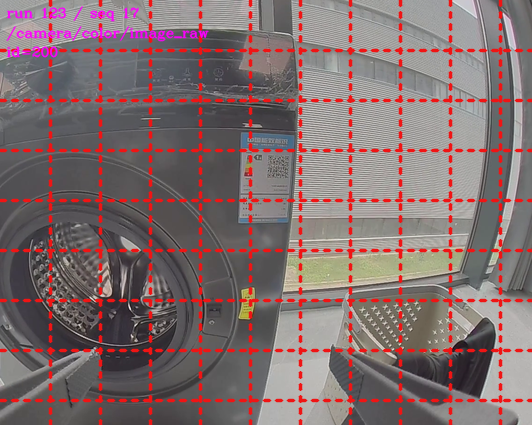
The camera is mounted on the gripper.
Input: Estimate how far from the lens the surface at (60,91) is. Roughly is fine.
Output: about 197 mm
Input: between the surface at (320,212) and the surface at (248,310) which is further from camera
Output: the surface at (320,212)
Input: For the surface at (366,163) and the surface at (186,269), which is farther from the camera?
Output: the surface at (366,163)
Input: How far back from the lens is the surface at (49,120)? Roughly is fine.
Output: about 201 mm
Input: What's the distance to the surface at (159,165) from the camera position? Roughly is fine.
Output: about 256 mm
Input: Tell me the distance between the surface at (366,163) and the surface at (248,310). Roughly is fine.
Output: about 957 mm
